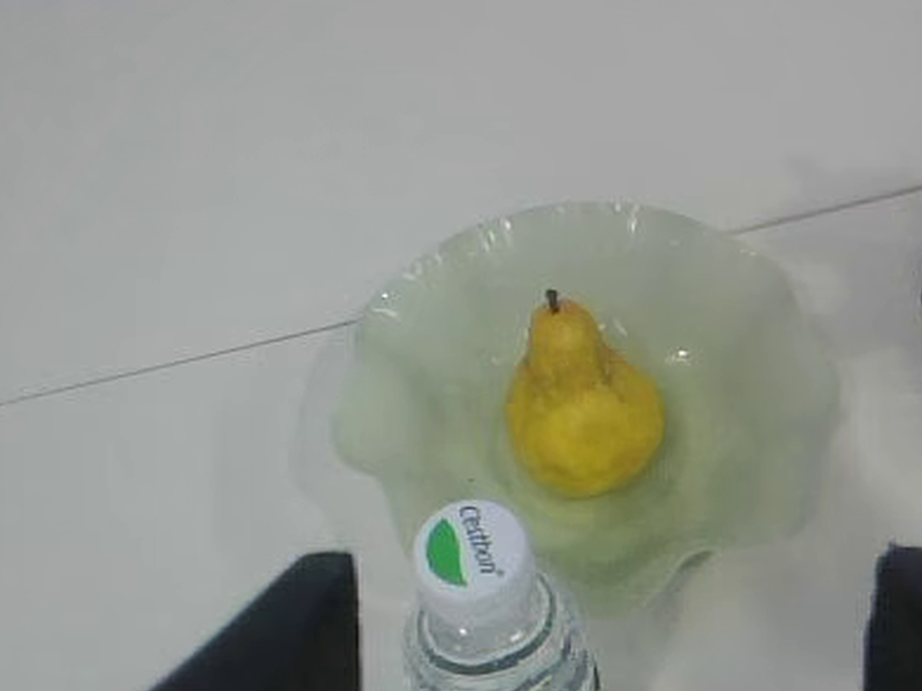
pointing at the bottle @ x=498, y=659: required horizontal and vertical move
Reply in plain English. The gripper is lined up with the bottle @ x=498, y=659 once it moves 2.9 cm left and 13.3 cm down.
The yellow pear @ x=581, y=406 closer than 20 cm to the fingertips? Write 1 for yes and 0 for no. 0
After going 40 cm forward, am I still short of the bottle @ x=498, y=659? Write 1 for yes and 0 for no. 0
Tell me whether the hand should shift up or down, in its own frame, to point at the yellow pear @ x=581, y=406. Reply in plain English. To aim directly at the yellow pear @ x=581, y=406, the end effector must shift, in its own frame, down.
